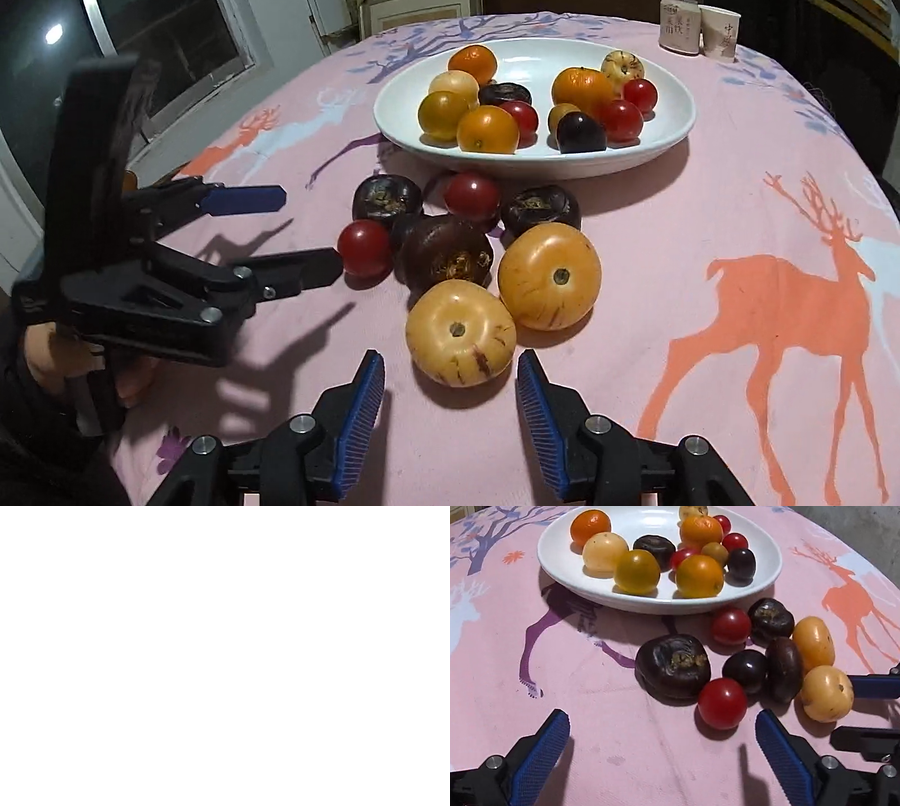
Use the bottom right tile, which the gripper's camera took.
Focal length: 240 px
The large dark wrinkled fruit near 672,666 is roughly 0.046 metres across.
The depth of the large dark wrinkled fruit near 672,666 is 0.141 metres.
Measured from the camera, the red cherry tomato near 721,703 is 0.122 metres away.
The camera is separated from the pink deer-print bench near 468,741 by 0.111 metres.
